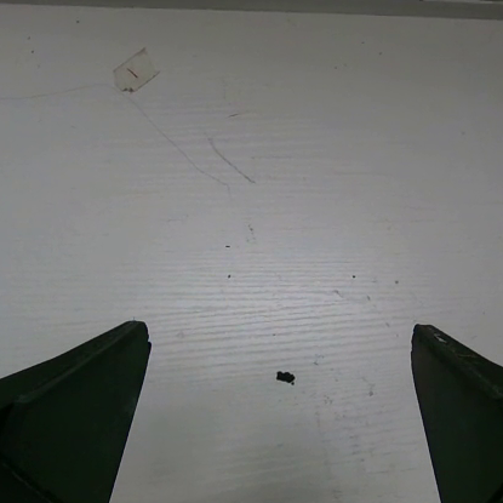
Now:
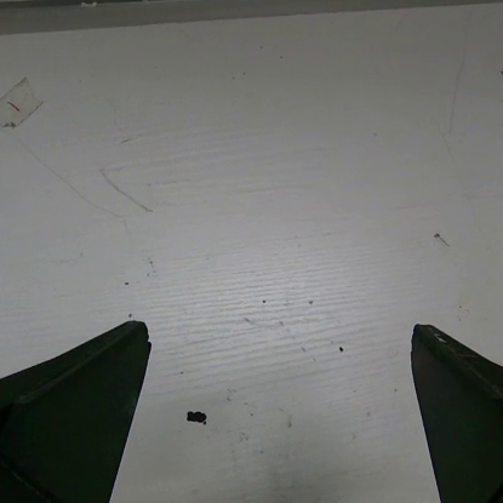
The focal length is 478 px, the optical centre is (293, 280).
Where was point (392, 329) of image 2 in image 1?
[470, 314]
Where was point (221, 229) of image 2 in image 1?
[317, 206]
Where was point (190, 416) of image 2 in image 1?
[280, 376]
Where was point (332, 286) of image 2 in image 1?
[417, 269]
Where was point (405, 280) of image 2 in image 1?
[484, 271]
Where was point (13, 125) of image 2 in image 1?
[132, 90]
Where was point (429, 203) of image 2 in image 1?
out of view
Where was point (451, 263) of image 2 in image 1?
out of view
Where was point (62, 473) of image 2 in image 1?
on the gripper
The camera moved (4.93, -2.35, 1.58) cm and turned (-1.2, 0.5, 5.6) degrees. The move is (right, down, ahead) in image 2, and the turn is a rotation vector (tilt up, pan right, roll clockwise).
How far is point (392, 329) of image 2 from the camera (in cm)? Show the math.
In image 1: (470, 314)
Lens distortion: small
Corrected for the turn = (470, 314) rotated by (1.2, -0.5, -5.6) degrees = (467, 287)
Disparity in x = 467 - 392 = 75 px
Pixels from centre = 467 - 293 = 174 px
Depth = (focal length × move right - pixels from centre × move ahead) / disparity = (478 × 4.93 - 174 × 1.58) / 75 = (2356.54 - 274.92) / 75 = 2081.62 / 75 = 27.8 cm
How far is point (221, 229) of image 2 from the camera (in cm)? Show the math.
In image 1: (317, 206)
Lens distortion: small
Corrected for the turn = (317, 206) rotated by (1.2, -0.5, -5.6) degrees = (305, 194)
Disparity in x = 305 - 221 = 84 px
Pixels from centre = 305 - 293 = 12 px
Depth = (focal length × move right - pixels from centre × move ahead) / disparity = (478 × 4.93 - 12 × 1.58) / 84 = (2356.54 - 18.96) / 84 = 2337.58 / 84 = 27.8 cm
